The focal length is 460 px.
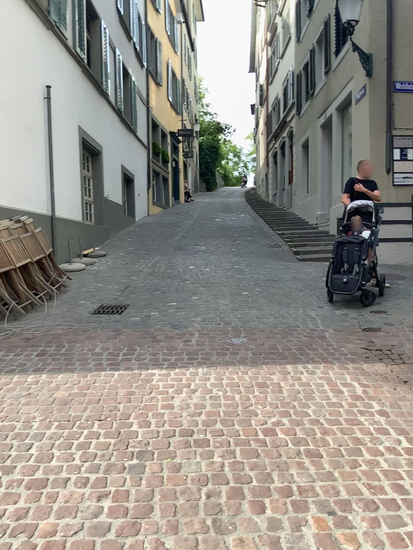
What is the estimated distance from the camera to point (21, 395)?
10.4ft

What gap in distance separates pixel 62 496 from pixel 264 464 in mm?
1011

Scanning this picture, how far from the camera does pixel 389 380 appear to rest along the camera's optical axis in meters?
3.44

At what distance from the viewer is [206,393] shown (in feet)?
10.5

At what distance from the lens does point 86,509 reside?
80.8 inches

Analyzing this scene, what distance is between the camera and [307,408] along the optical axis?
300 centimetres

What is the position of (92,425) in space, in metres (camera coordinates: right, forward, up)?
(-0.68, 2.77, -0.95)

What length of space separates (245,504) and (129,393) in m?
1.34

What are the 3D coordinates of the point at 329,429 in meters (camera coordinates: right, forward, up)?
(0.74, 2.74, -0.96)

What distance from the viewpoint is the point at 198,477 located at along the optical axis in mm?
2285

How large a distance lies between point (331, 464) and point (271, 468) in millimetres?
322

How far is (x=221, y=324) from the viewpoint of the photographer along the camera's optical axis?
475 centimetres

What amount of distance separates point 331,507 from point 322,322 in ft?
9.60

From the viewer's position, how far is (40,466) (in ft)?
7.77

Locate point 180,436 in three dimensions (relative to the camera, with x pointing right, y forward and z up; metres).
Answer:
(-0.14, 2.66, -0.97)

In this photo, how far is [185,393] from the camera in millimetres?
3207
